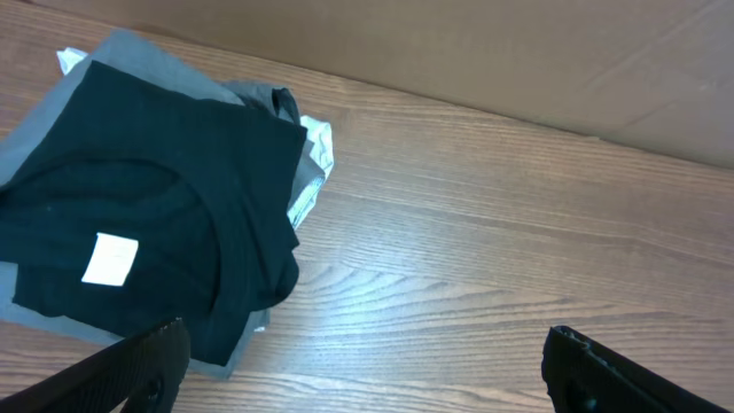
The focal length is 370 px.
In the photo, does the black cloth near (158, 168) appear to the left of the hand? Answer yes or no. yes
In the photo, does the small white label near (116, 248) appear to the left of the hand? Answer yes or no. yes
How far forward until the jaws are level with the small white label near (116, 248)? I'd say 6 inches.
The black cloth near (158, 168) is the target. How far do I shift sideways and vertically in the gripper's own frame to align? Go 6 inches left and 1 inch down.
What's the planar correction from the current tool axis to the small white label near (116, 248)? Move 7 inches left and 3 inches down.
